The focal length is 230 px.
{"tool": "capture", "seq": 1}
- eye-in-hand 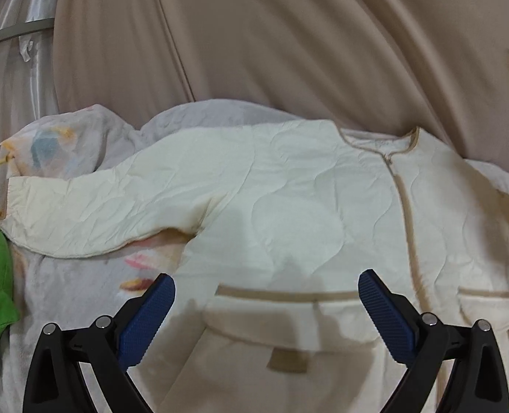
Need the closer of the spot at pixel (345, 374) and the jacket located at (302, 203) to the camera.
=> the spot at pixel (345, 374)
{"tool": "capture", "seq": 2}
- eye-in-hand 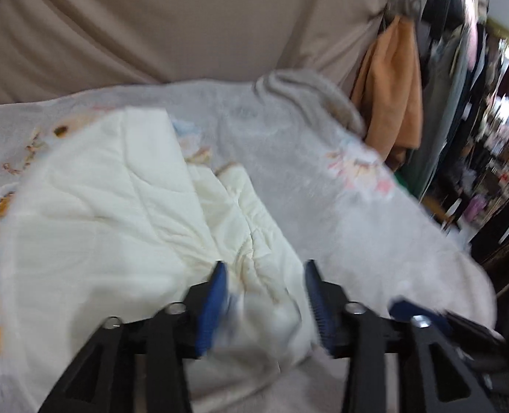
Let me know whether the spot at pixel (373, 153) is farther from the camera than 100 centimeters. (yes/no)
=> no
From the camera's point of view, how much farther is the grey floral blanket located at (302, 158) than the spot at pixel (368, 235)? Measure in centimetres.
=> 11.5 centimeters
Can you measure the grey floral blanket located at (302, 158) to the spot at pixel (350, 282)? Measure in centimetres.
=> 28.5 centimeters
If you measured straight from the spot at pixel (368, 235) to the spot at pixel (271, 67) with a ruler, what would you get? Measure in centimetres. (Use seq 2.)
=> 60.0 centimeters
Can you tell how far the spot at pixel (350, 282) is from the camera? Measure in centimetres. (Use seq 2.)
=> 27.7 centimeters
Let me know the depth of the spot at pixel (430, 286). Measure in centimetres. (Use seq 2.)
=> 27.3 centimeters
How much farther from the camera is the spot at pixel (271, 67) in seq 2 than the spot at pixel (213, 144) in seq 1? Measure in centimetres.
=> 33.4 centimeters
